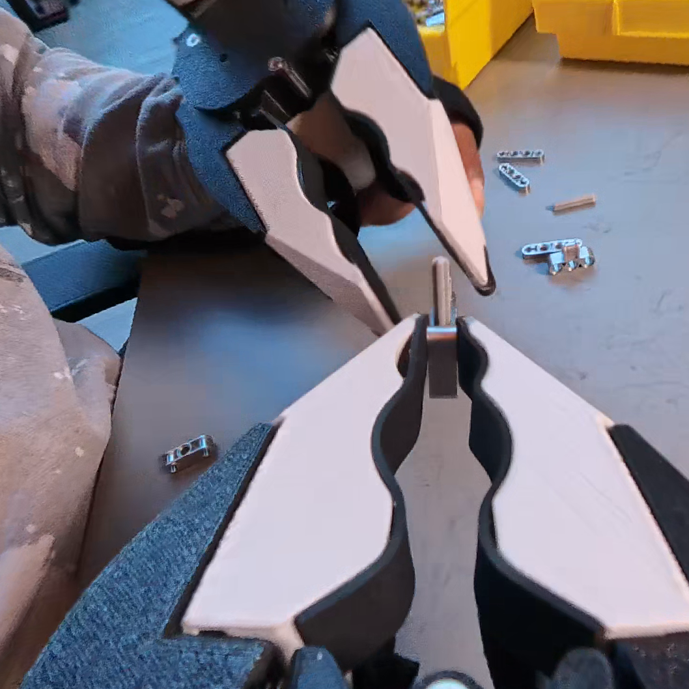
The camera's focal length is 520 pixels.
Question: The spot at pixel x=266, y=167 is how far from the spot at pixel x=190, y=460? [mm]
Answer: 138mm

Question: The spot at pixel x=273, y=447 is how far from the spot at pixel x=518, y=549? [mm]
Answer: 45mm

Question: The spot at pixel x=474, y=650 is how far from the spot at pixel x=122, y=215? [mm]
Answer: 348mm

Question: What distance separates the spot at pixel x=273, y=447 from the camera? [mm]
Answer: 94mm

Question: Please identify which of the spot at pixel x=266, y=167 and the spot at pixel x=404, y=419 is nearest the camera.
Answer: The spot at pixel x=404, y=419

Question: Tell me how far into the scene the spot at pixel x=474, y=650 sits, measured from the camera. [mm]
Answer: 160mm

